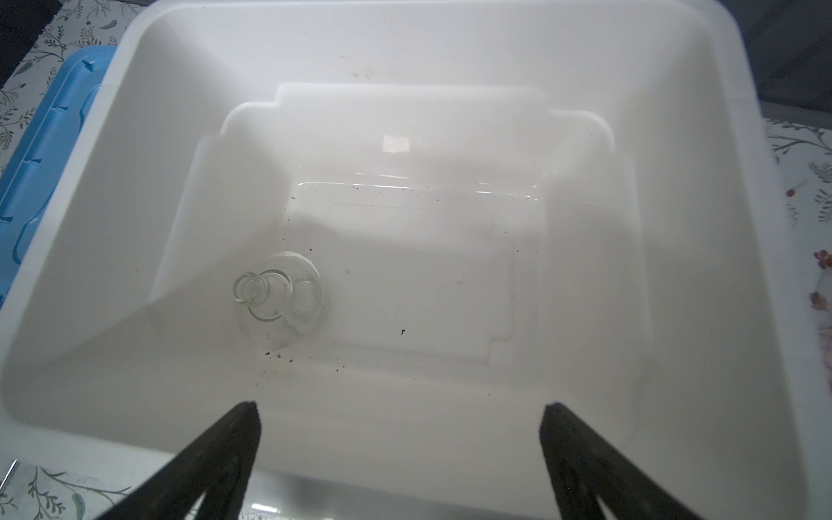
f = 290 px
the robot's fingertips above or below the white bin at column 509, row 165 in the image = below
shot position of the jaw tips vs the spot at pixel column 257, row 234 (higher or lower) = lower
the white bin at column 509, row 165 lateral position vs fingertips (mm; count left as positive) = -106
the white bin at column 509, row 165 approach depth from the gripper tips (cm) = 21.7
